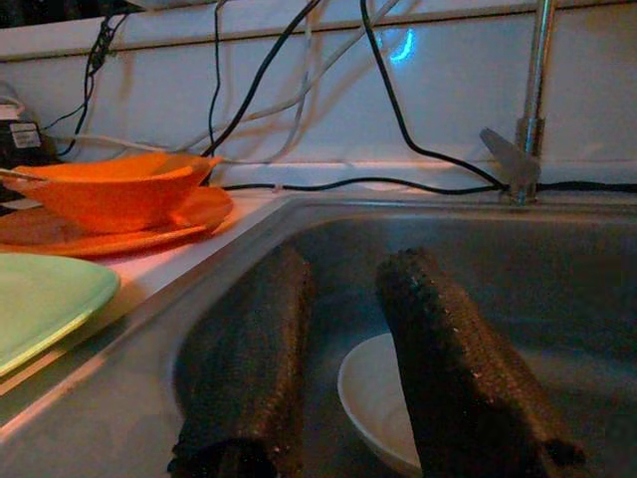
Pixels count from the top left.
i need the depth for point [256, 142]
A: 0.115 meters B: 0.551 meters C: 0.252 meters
B
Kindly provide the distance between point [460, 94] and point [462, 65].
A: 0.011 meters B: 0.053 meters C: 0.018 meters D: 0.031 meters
D
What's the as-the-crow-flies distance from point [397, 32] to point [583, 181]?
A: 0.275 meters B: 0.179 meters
A
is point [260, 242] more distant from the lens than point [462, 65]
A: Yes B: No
B
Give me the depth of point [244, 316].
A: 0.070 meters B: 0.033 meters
A
